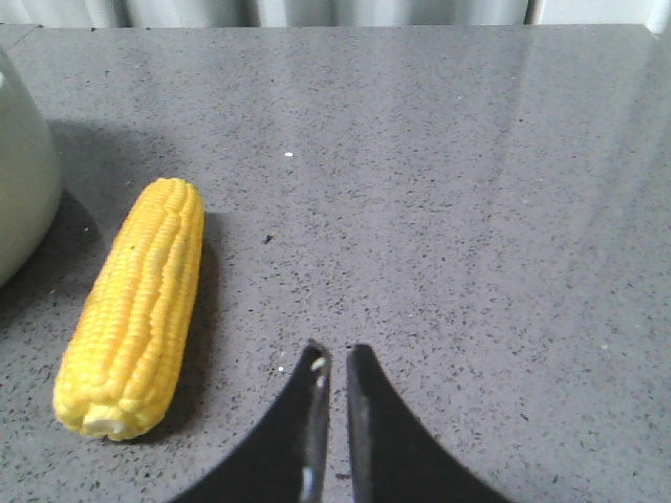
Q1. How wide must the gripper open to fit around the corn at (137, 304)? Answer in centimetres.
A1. 4.8 cm.

